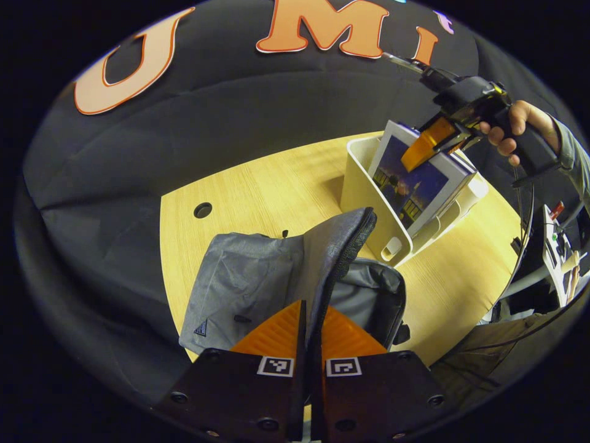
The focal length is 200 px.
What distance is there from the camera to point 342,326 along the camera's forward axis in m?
0.099

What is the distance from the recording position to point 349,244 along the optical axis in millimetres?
124

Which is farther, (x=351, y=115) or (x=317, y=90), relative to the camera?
(x=351, y=115)

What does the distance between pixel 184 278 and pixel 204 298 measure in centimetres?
10.9

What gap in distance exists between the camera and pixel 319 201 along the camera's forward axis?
1.621 ft

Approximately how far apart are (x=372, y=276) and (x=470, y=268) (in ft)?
1.115

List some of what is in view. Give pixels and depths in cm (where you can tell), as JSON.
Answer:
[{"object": "wooden table", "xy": [259, 178], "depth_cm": 56.0}, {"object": "grey schoolbag", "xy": [246, 277], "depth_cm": 34.8}, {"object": "white bookshelf", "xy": [366, 203]}, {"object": "dark-covered book", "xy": [415, 187], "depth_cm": 25.8}]

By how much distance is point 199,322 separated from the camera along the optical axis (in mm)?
285

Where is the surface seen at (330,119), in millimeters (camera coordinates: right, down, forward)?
(110, -379, 557)

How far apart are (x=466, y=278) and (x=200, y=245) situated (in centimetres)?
68.0

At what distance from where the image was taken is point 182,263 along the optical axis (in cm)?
40.5

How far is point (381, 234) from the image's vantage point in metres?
0.335

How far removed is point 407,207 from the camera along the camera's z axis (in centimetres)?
28.8

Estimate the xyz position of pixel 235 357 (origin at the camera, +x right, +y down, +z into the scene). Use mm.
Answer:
(-27, 65, 62)

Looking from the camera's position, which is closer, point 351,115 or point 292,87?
point 292,87

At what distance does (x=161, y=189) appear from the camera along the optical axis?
52.3 cm

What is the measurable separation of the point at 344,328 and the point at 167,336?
0.521 metres

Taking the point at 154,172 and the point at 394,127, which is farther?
the point at 154,172
